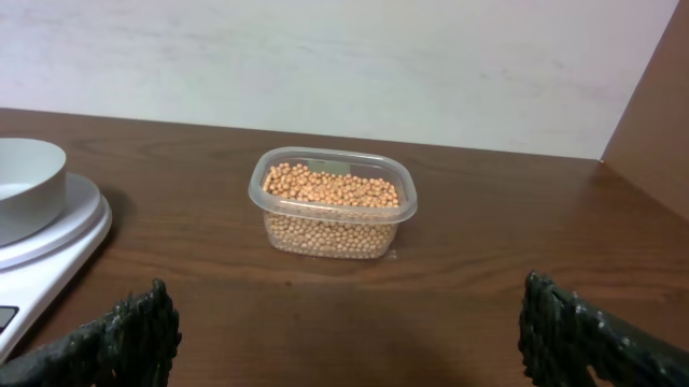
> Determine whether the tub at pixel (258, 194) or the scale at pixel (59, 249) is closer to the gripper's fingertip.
tub
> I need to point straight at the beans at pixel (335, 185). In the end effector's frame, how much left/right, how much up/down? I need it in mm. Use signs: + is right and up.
-8, -79
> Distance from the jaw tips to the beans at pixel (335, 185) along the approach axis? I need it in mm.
273
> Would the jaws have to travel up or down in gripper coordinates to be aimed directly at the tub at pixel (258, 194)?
down
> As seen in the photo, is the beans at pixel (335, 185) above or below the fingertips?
above
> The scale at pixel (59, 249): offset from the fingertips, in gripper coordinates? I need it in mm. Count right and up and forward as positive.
-233, -91, 165
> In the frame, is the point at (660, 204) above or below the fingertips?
above
